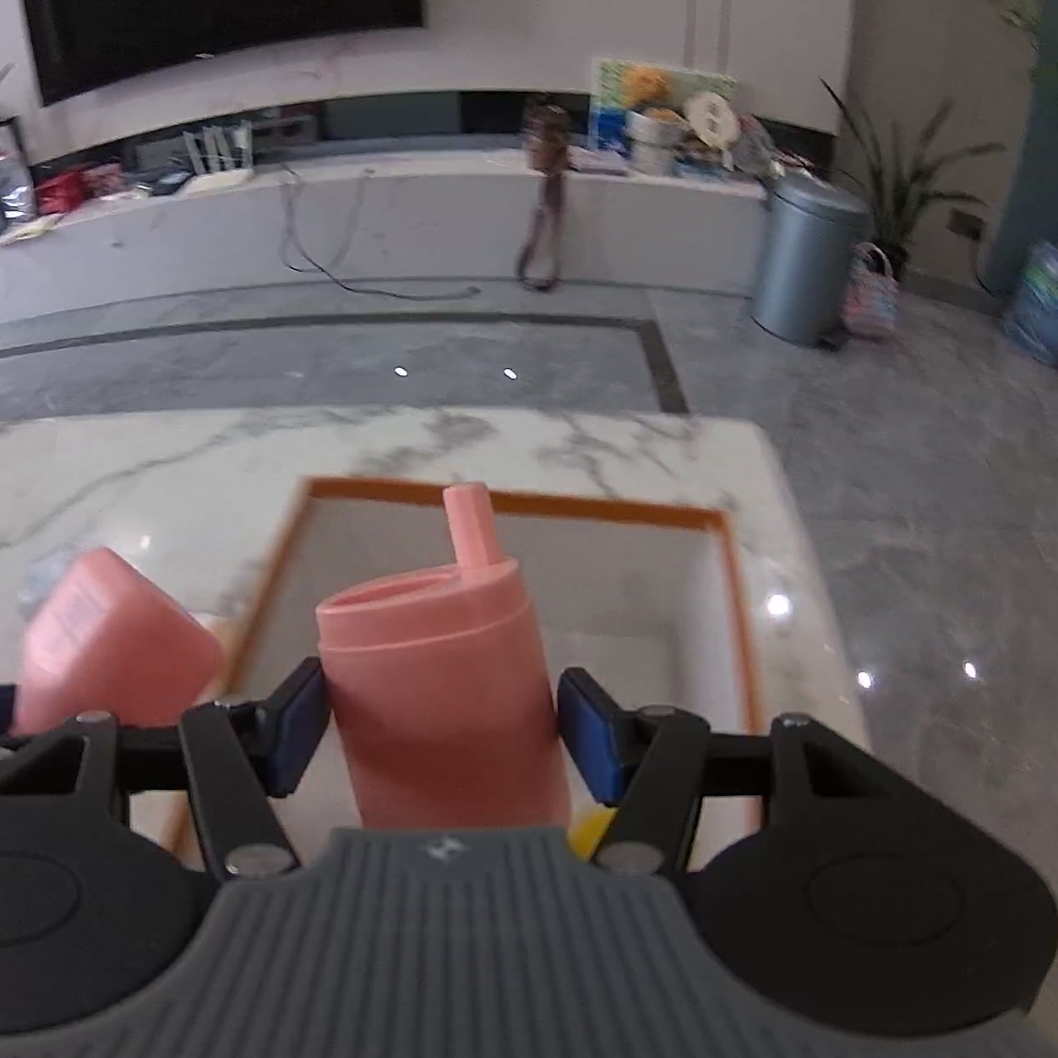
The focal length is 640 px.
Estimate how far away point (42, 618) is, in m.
0.151
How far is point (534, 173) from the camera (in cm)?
140.9
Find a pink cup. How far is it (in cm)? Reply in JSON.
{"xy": [444, 687], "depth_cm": 11.9}
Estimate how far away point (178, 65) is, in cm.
136.2
